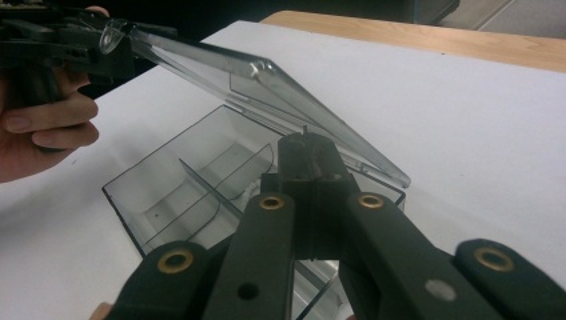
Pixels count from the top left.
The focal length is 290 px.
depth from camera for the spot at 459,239 about 174 mm
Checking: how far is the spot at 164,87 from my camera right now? about 431 mm
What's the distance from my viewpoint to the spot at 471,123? about 236 mm
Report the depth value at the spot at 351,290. about 75 mm
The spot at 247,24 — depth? about 533 mm
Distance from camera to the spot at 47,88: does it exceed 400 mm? no
